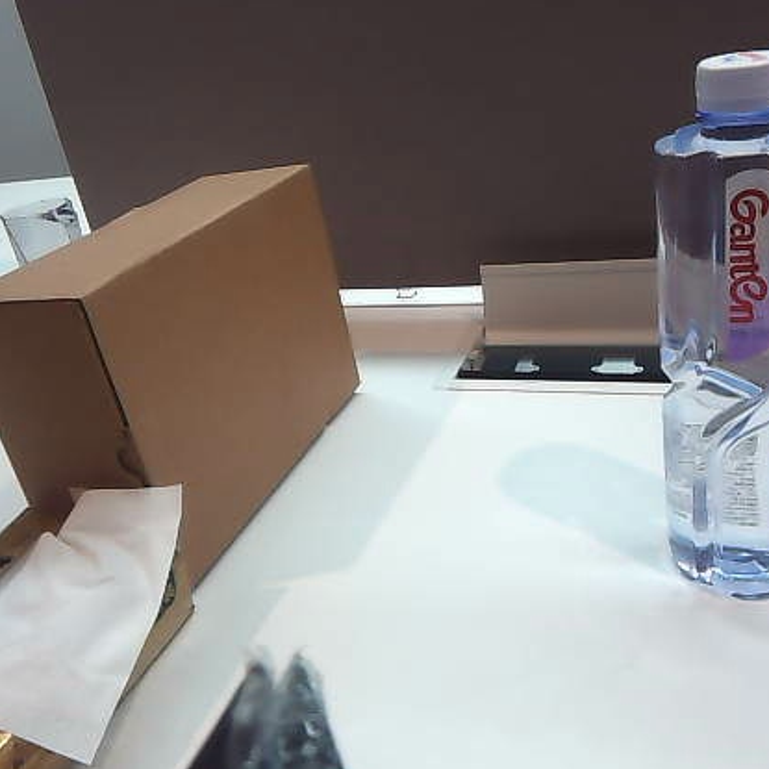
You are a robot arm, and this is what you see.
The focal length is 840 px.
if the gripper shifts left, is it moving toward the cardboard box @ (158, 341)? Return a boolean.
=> true
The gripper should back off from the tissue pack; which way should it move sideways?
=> right
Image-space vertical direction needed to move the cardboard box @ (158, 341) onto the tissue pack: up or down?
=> down
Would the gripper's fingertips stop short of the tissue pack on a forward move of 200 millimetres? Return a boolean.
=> false
